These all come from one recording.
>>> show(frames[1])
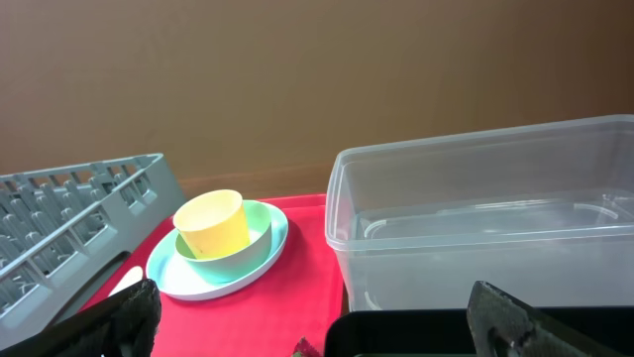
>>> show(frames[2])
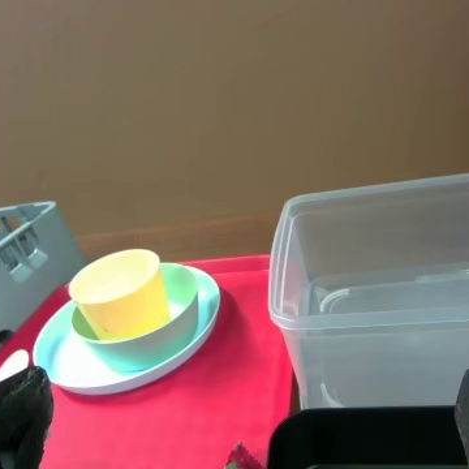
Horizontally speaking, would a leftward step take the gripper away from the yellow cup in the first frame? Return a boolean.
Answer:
False
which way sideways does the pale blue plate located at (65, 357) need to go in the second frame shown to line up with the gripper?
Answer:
right
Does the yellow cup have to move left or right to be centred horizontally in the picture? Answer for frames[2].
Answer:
right
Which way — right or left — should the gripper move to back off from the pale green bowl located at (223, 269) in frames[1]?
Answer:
right
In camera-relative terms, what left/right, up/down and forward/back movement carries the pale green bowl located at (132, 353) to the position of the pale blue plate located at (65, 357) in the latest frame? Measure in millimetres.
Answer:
left: 78, then down: 19, then forward: 51
